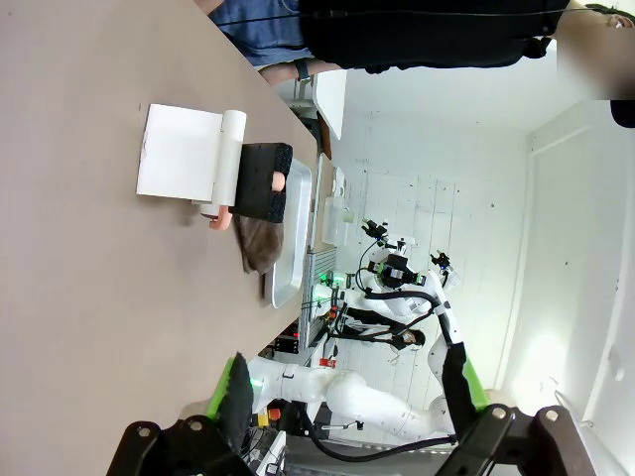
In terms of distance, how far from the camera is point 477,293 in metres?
3.593

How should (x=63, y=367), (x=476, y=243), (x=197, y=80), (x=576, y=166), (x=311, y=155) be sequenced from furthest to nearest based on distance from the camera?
1. (x=476, y=243)
2. (x=576, y=166)
3. (x=311, y=155)
4. (x=197, y=80)
5. (x=63, y=367)

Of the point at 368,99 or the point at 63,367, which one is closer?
the point at 63,367

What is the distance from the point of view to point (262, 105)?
0.681 metres

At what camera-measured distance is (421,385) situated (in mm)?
3705

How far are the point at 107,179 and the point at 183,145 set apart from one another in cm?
9.6

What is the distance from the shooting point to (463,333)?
3624mm

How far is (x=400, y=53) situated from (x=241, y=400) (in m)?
0.696

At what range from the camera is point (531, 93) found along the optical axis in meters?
2.564

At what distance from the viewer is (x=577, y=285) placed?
2.220 metres

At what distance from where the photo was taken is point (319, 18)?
576 mm

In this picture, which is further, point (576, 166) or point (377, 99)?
point (377, 99)

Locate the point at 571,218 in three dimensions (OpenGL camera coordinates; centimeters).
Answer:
(209.2, 20.4, -243.9)

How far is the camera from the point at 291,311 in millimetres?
1086

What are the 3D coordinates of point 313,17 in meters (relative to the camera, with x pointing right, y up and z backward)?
(-0.009, 0.420, -0.577)

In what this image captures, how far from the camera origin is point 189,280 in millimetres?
488

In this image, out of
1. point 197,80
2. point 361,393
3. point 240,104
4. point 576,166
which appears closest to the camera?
point 197,80

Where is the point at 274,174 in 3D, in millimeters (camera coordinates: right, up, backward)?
(-43, 69, -353)

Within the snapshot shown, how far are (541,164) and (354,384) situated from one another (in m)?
3.336

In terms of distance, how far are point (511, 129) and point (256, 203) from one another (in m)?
3.859

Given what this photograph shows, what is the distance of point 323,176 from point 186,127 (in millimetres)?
1935

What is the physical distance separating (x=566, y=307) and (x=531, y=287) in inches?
32.84

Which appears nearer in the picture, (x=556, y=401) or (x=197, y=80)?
(x=197, y=80)
